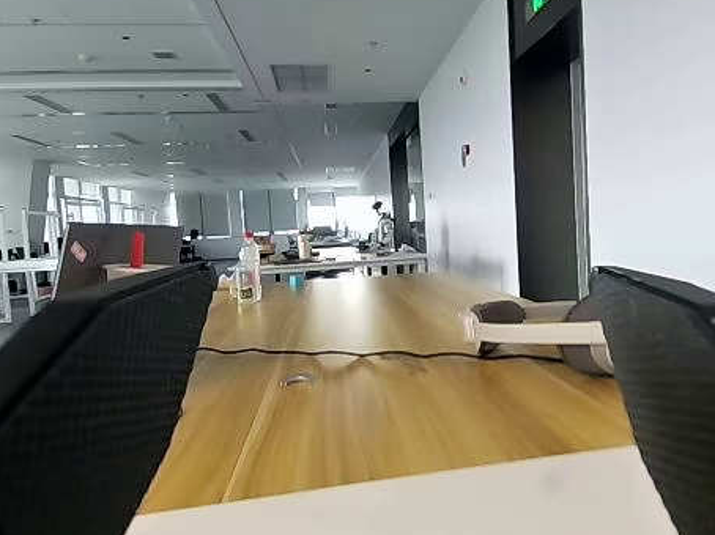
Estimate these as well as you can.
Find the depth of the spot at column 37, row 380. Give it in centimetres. I'd say 5.8 centimetres.
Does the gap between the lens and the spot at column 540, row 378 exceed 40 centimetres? Yes
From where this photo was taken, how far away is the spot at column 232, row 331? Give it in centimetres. 104.8 centimetres or so.
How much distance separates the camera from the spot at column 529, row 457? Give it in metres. It's roughly 0.410 metres from the lens.
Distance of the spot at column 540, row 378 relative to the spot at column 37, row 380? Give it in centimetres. Somewhere around 61.7 centimetres.
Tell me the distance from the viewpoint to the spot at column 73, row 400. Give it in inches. Roughly 2.5 inches from the viewpoint.
